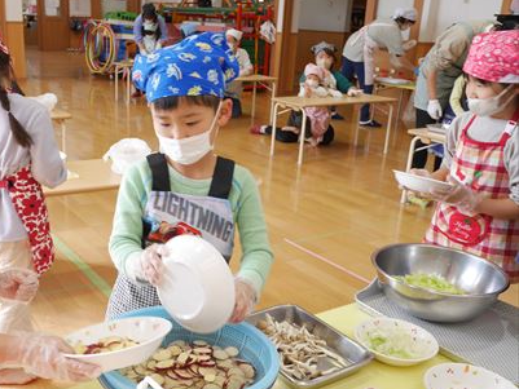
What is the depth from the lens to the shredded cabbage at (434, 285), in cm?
154.0
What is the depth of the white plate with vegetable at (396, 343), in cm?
133.2
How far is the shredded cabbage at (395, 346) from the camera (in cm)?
132.6
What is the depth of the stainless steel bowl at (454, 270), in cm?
154.3
